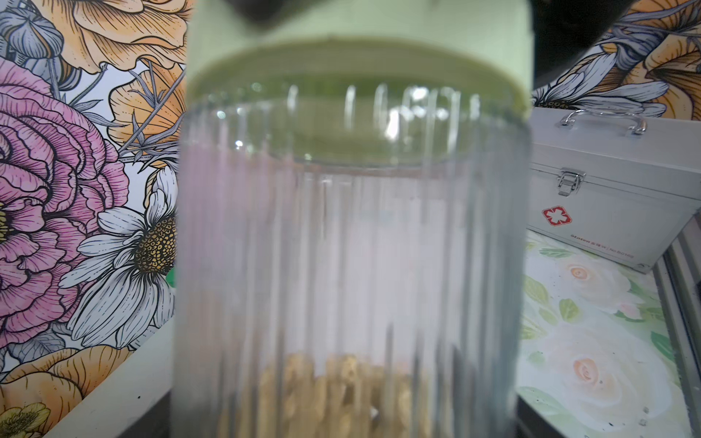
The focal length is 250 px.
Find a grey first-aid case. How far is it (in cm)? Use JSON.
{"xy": [606, 181], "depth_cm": 36.0}
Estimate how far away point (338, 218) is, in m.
0.071
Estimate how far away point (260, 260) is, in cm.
7.3
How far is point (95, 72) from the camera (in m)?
0.350
